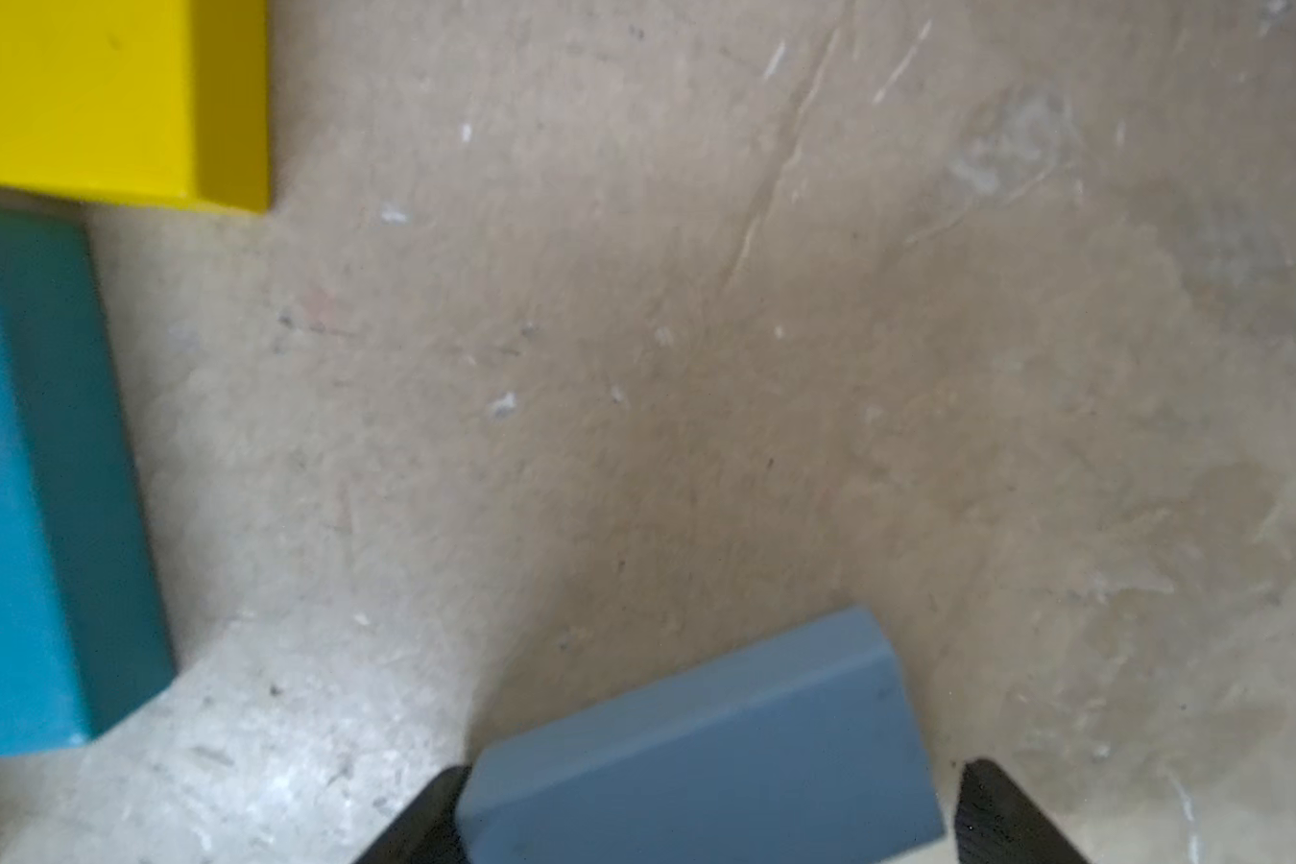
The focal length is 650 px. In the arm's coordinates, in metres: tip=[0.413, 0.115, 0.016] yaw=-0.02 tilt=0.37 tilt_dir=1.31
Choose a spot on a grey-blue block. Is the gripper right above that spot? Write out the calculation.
Grey-blue block: at (733, 783)
Going straight down, the gripper lands at: (716, 801)
Offset right in the image ≈ 0.002 m
Offset up in the image ≈ 0.009 m
Image right, in the arm's axes = (cos(yaw), sin(yaw)) = (cos(-0.02), sin(-0.02)) = (1.000, -0.020)
Image up, in the arm's axes = (-sin(yaw), cos(yaw)) = (0.020, 1.000)
Move = offset right × image right + offset up × image up = 0.002 × (1.000, -0.020) + 0.009 × (0.020, 1.000) = (0.002, 0.009) m
New position = tip + move = (0.413, 0.115) + (0.002, 0.009) = (0.415, 0.124) m
Distance to move = √(0.002² + 0.009²) = 0.009 m
Lined up (within 0.02 m)? 0.009 < 0.02, so yes
